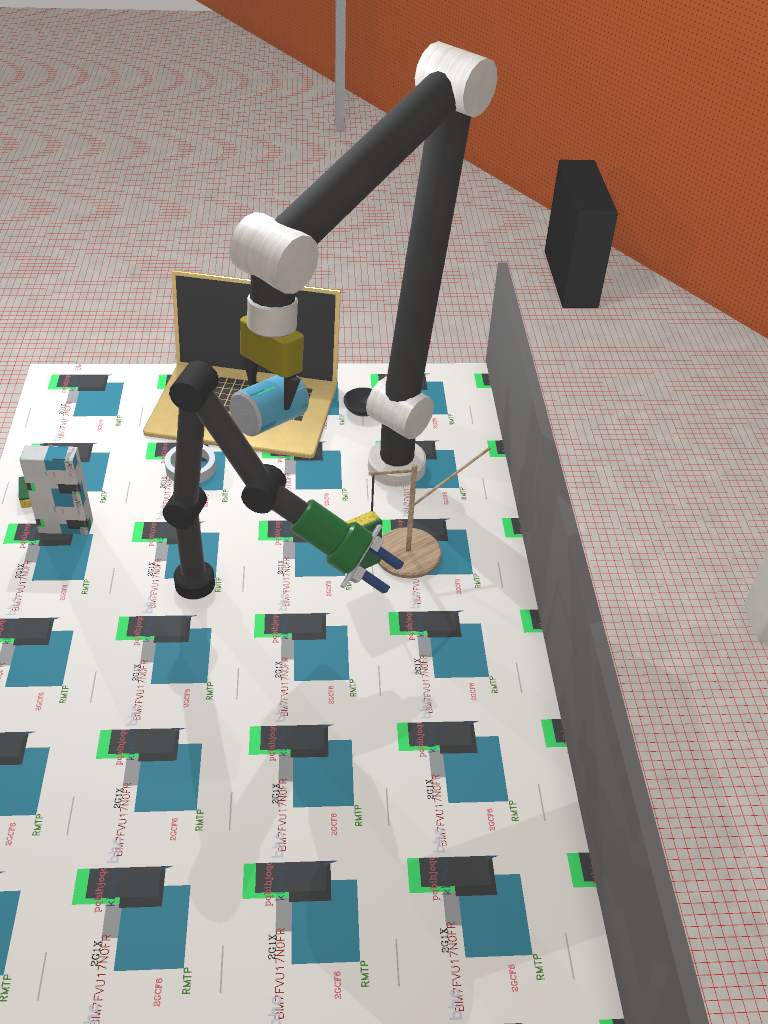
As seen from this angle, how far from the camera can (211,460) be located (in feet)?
6.81

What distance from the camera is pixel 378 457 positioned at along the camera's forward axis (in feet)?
6.84

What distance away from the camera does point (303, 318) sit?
2.21 metres

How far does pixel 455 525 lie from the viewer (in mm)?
2005

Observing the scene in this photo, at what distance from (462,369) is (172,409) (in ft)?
2.12

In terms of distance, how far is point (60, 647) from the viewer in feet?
5.77

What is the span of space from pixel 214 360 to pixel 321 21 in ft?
11.41

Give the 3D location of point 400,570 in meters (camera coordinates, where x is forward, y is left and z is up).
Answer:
(1.896, -0.030, -0.105)

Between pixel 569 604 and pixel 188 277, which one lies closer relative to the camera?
pixel 569 604

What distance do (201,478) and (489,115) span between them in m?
2.96

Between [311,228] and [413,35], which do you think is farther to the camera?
[413,35]

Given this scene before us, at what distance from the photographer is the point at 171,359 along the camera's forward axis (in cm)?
351.0

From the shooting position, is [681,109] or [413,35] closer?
[681,109]

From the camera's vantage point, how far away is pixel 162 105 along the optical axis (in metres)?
4.96

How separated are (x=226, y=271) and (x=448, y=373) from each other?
182.3 cm

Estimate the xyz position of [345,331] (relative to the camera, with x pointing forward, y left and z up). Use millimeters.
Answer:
(3666, 134, 627)

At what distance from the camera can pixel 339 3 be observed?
4446 millimetres
